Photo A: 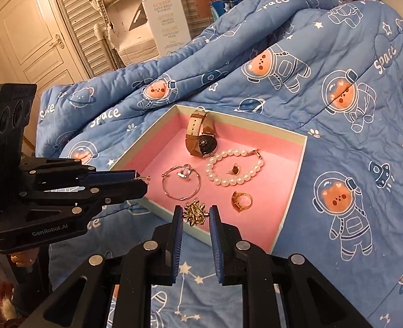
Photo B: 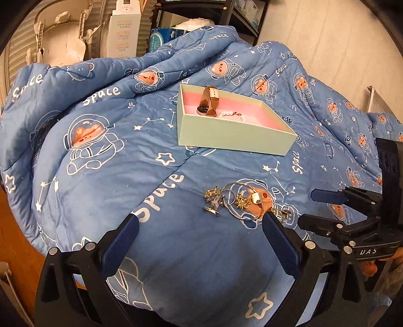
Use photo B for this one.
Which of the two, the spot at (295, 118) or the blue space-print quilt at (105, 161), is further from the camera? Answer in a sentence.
The spot at (295, 118) sits farther back.
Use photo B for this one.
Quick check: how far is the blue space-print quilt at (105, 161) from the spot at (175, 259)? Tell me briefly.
About 0.125 m apart.
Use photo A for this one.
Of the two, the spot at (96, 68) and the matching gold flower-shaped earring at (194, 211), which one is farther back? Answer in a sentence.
The spot at (96, 68) sits farther back.
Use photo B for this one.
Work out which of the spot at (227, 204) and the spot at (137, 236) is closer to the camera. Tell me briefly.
Closer: the spot at (137, 236)
